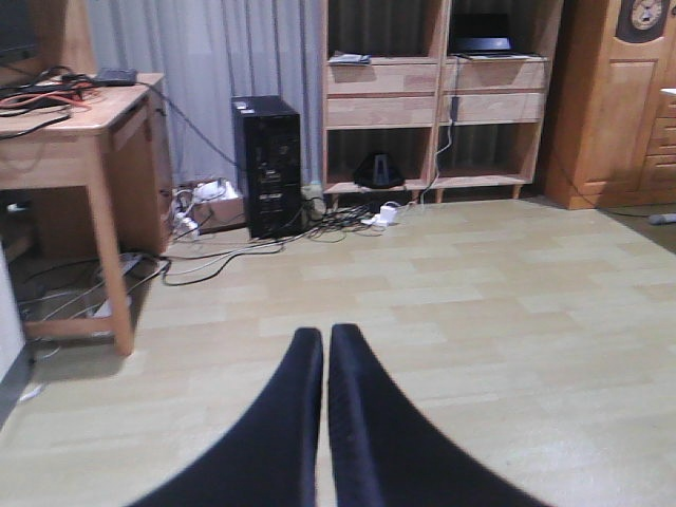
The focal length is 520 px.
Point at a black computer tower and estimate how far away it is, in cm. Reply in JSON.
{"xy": [269, 163], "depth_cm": 231.4}
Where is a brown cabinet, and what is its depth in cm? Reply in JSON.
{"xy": [613, 100], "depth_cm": 259.1}
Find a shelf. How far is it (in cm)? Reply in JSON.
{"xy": [438, 100], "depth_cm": 262.0}
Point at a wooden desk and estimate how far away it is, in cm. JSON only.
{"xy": [90, 131], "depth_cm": 137.4}
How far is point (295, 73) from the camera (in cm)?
286.9
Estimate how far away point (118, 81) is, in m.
1.95
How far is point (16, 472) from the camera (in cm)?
121.8
